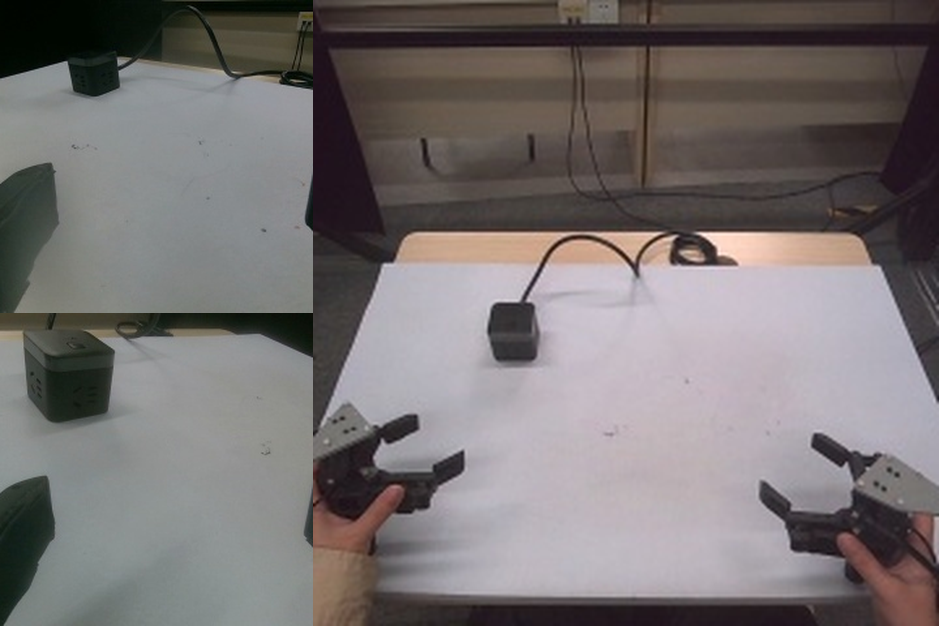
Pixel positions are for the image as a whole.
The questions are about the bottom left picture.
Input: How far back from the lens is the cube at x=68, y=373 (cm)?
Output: ~21.6 centimeters.
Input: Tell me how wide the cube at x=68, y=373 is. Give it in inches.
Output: ~2.8 inches.
